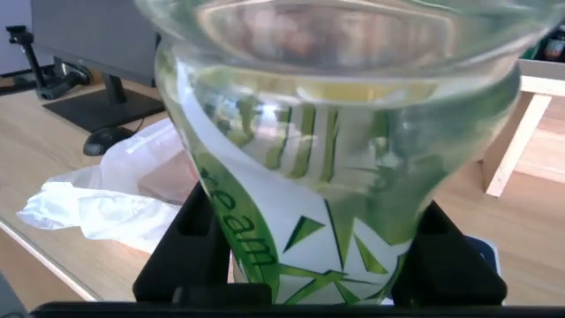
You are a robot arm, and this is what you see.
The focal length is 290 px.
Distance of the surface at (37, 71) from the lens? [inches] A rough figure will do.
38 in, roughly.

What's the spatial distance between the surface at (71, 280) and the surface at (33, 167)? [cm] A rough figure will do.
roughly 28 cm

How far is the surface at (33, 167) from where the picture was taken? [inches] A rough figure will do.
Somewhere near 18 in.

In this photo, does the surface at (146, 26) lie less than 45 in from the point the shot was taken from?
Yep

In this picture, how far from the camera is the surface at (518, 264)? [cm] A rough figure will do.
Around 33 cm.

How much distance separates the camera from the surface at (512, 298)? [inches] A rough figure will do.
I'd say 11 in.

